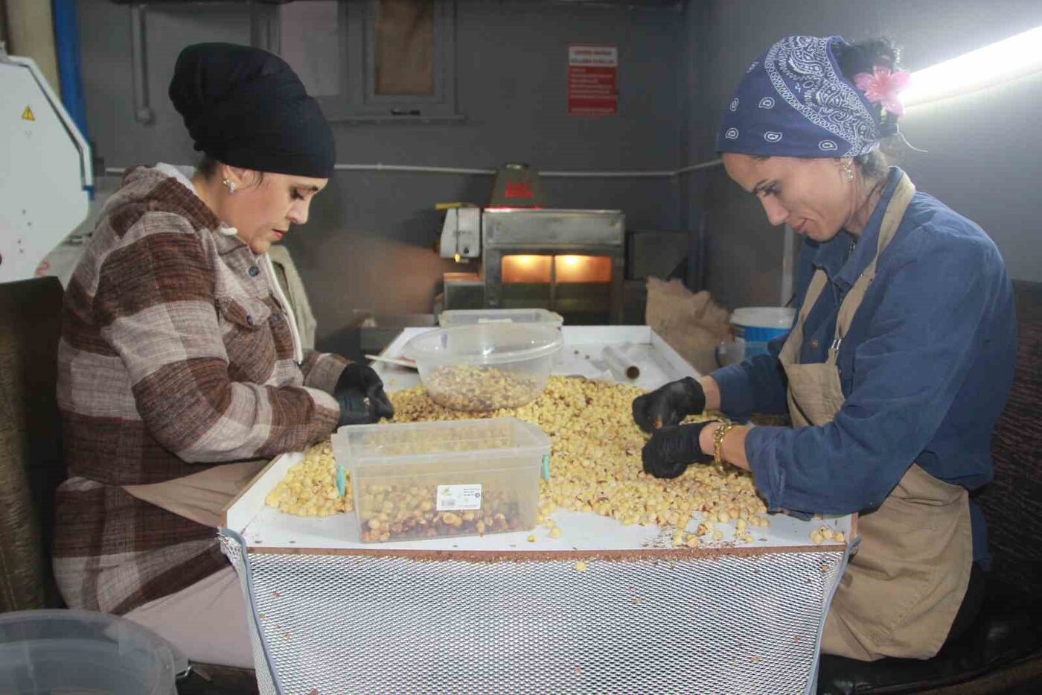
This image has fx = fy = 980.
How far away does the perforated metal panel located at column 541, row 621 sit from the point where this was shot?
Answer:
around 49.8 inches
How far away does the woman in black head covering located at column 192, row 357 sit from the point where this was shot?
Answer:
around 55.6 inches
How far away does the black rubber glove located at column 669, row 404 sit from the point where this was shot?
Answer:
around 68.0 inches
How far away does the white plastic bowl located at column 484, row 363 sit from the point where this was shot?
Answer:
around 70.1 inches
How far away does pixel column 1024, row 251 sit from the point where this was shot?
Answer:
around 71.0 inches
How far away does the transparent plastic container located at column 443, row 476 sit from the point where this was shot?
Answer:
around 50.1 inches
